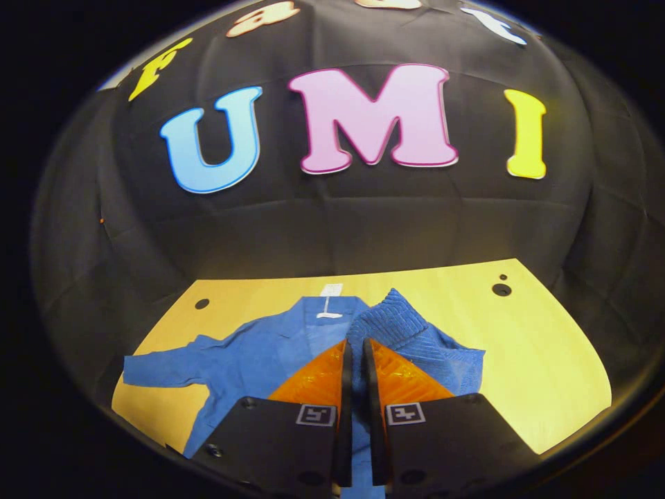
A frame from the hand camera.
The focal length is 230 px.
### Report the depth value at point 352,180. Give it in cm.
about 49.0cm

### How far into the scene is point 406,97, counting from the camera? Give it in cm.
about 35.4cm

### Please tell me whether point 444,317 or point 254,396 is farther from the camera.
point 444,317

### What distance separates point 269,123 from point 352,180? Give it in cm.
about 26.2cm

